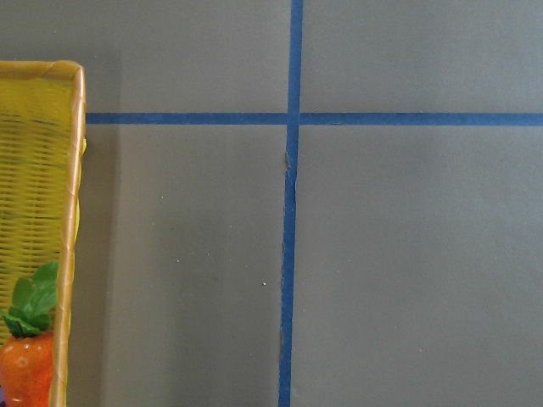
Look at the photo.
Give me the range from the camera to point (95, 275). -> Depth: 348 millimeters.
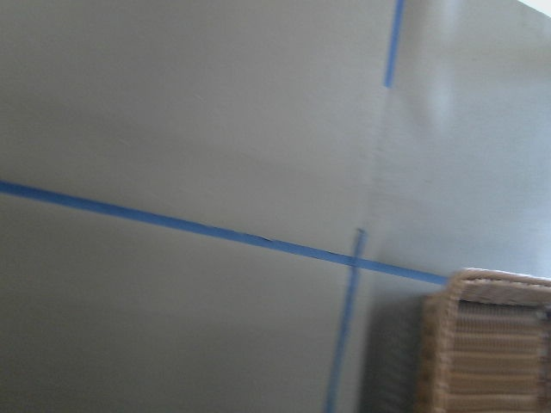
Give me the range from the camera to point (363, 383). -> Depth: 408 millimeters.
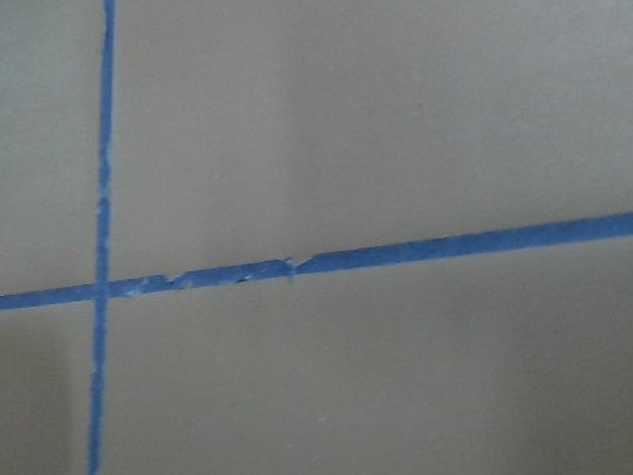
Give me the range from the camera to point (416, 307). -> Depth: 299 millimeters.
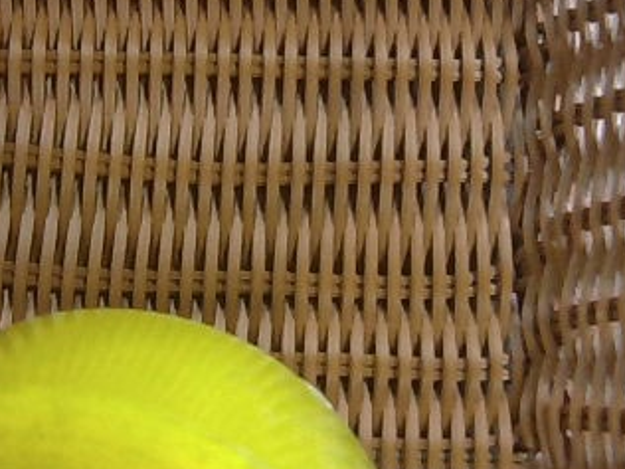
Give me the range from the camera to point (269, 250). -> Depth: 217 millimeters.
